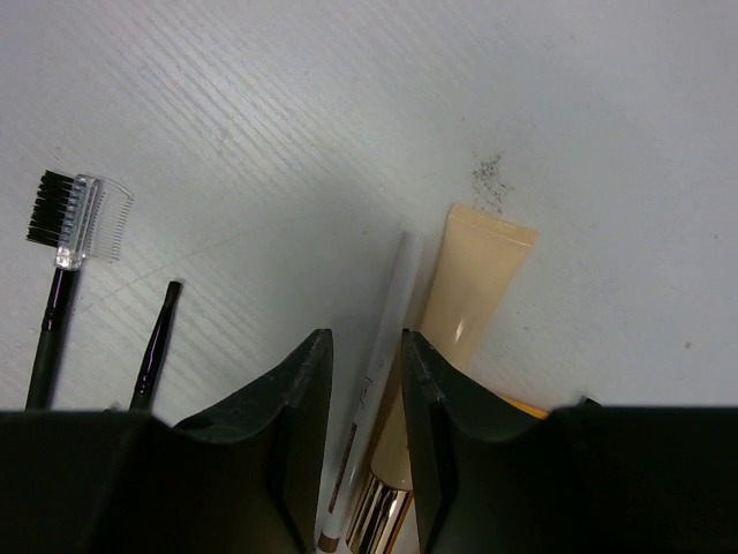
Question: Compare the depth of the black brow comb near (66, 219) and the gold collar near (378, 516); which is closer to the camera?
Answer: the black brow comb

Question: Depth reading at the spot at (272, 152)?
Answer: 5.7 in

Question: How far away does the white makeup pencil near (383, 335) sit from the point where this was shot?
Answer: 6.2 in

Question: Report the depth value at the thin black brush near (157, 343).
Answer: 5.7 in

